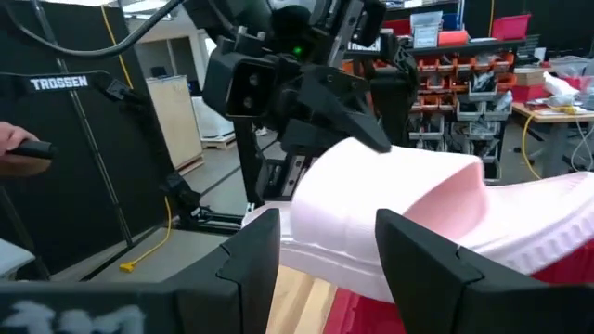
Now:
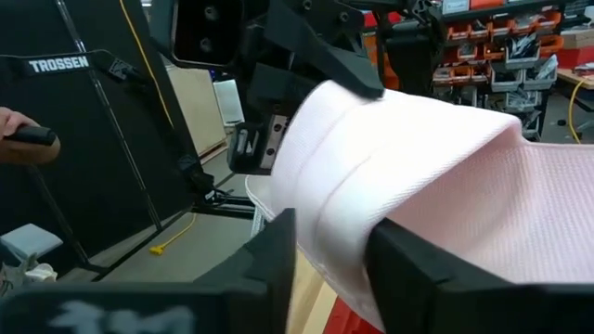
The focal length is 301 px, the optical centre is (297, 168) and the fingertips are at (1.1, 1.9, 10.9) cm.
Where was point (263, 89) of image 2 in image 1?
[294, 138]
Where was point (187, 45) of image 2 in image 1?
[234, 103]
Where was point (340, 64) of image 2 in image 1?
[357, 126]
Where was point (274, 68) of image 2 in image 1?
[303, 122]
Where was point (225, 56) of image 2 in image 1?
[260, 109]
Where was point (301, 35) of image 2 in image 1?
[327, 102]
